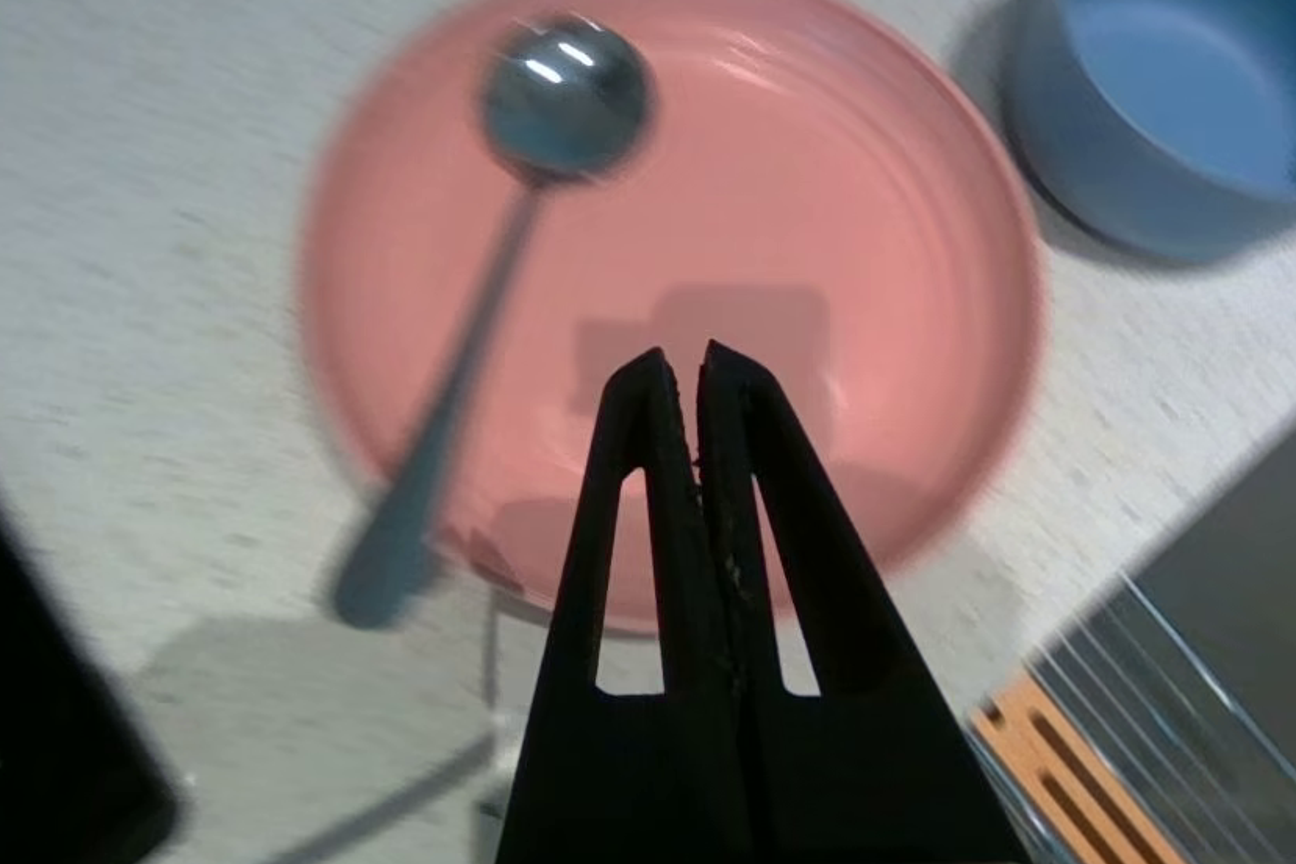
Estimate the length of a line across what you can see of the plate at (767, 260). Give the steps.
True size ≈ 19.9 cm
Opposite edges: (299, 309), (1036, 233)
Apparent size = √((1036 − 299)² + (309 − 233)²) = 741 px
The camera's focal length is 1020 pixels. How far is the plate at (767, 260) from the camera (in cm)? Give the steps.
Distance = focal length × true size / apparent size = 1020 × 19.9 / 741 = 27.4 cm
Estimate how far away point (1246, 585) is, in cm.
62.6
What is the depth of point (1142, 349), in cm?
30.1
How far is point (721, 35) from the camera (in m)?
0.312
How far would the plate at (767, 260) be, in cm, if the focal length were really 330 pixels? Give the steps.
Distance = focal length × true size / apparent size = 330 × 19.9 / 741 = 8.9 cm
